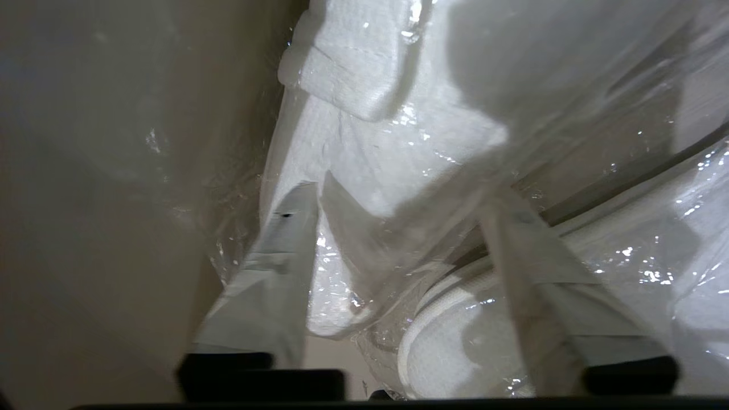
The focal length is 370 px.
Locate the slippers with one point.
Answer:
(365, 142)

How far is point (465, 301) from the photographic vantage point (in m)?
0.186

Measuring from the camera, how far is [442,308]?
0.195 m
